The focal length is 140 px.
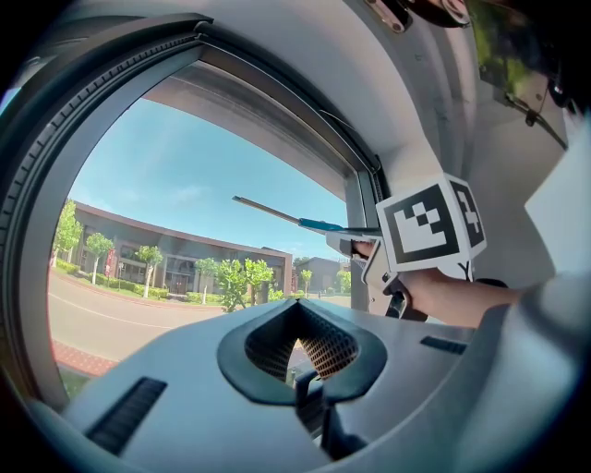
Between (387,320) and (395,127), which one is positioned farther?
(395,127)

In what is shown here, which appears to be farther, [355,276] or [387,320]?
[355,276]

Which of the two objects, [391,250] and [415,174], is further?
[415,174]

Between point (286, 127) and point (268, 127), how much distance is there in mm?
71

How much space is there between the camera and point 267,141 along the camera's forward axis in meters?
0.420

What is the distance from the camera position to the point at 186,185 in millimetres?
295

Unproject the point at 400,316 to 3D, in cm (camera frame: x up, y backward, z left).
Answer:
(-9.4, -12.0, -11.9)

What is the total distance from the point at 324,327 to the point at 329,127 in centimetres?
52.0

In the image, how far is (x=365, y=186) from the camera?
22.90 inches

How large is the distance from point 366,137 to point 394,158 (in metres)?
0.178

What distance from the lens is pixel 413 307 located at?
0.115 m

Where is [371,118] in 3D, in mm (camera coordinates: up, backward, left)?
(462, -424, -312)

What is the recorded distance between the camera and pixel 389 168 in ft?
1.824

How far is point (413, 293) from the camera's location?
4.37 inches

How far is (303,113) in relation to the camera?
37.3 cm

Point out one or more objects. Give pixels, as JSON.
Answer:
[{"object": "squeegee", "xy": [277, 213]}]

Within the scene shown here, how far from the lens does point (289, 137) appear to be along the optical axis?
46.9cm

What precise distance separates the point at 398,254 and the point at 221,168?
42.2 cm
